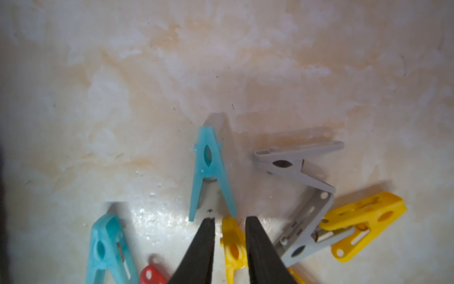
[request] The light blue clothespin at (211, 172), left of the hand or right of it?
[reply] Left.
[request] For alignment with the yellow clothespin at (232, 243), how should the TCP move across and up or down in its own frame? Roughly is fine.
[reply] Left by 0.00 metres, then down by 0.01 metres.
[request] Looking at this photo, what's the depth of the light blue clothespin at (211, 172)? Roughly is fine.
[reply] Approximately 0.09 metres.
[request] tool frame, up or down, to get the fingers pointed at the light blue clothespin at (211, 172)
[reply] Up.
